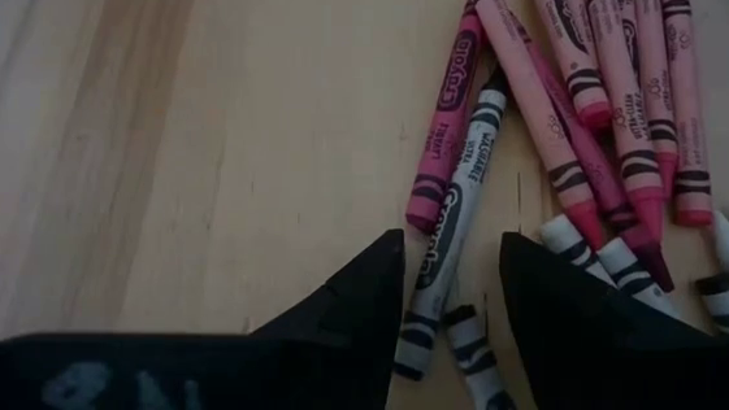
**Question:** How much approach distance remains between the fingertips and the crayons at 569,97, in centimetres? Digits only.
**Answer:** 2.3

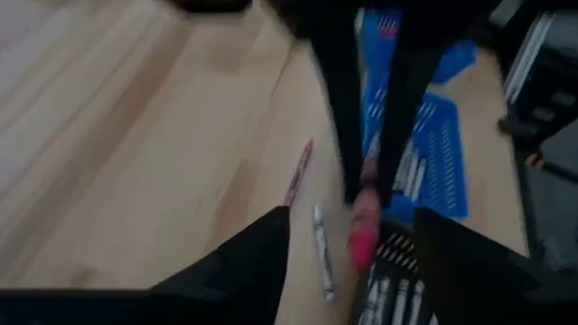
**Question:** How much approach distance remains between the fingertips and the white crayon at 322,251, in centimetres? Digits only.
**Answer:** 17.5

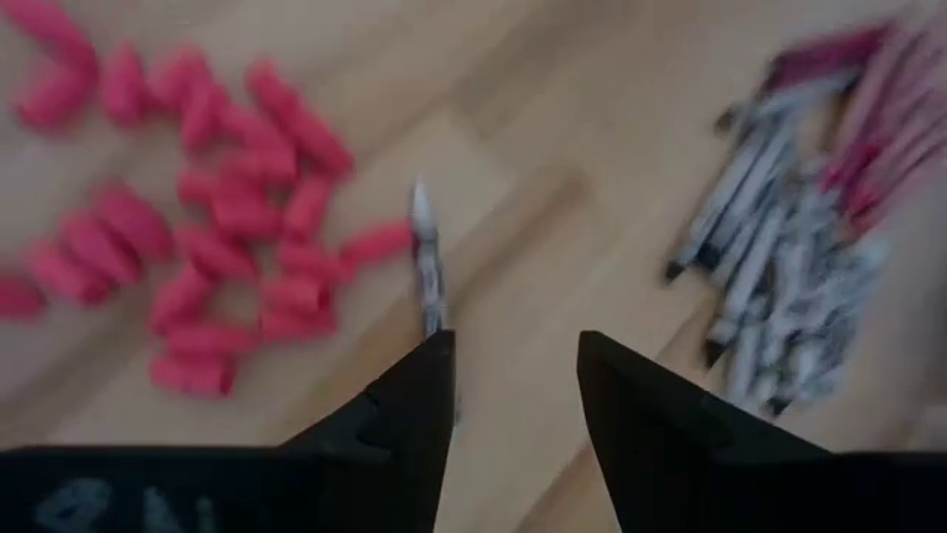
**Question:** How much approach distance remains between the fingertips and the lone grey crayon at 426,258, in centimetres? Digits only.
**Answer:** 6.6

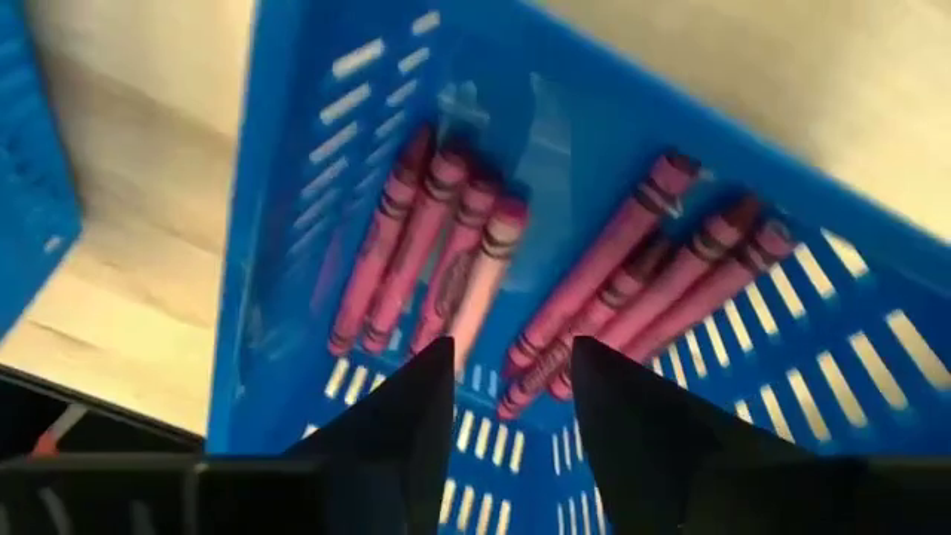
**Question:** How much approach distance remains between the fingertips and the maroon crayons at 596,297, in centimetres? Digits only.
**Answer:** 2.1

